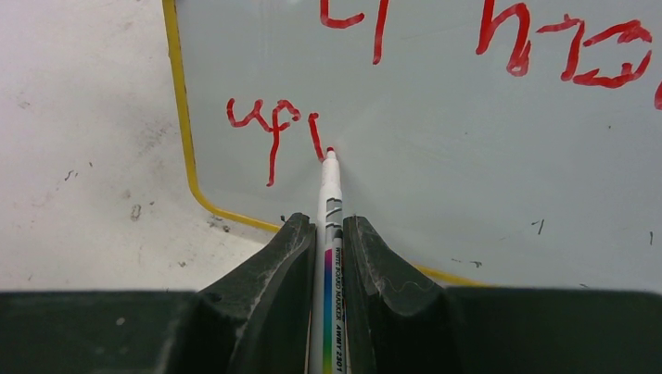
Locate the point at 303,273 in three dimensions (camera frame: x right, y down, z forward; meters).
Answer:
(-0.006, 0.020, 0.095)

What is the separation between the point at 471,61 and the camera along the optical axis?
0.499 ft

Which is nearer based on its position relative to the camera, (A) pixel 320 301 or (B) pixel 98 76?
(A) pixel 320 301

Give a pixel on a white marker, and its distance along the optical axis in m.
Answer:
(331, 203), 0.156 m

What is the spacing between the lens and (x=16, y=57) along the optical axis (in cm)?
33.0

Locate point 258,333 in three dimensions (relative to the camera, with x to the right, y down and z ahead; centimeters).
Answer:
(-0.8, 1.5, 4.3)

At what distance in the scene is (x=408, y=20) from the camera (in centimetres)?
15.0

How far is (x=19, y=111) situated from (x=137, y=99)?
0.300 ft

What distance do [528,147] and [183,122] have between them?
0.558 ft

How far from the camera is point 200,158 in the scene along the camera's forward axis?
226 millimetres

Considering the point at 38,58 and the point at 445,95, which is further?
the point at 38,58

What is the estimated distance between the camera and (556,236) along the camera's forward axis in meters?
0.186

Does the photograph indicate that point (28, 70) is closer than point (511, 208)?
No

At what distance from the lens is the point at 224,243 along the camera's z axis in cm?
26.0

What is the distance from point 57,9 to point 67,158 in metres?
0.161

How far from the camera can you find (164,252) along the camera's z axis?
259 millimetres

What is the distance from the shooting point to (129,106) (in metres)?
0.306

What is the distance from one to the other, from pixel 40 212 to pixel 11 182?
0.118 ft
